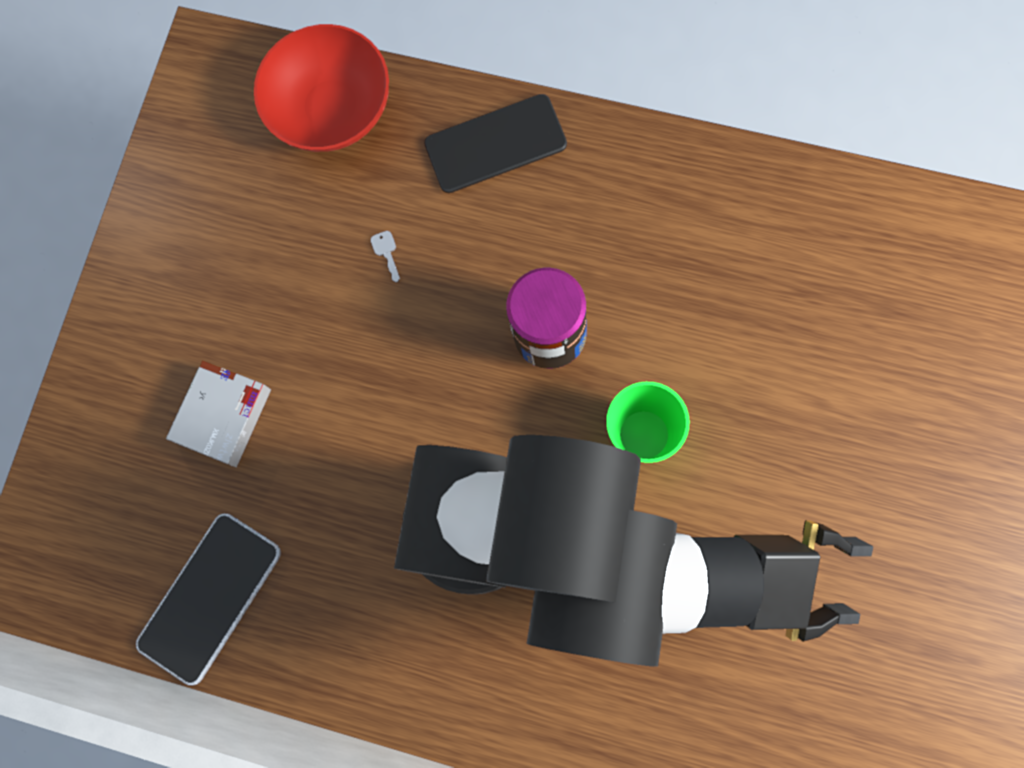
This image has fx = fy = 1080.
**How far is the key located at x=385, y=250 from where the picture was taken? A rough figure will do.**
1.14m

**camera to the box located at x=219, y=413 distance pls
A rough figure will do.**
1.09m

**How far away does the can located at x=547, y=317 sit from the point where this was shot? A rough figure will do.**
1.00m

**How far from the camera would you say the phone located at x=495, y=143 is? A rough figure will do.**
1.15m

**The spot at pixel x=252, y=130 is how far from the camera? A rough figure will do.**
1.18m

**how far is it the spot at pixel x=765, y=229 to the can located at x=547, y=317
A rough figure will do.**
0.28m

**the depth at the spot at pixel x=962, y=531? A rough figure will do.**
1.04m

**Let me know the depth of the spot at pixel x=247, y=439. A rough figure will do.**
1.10m

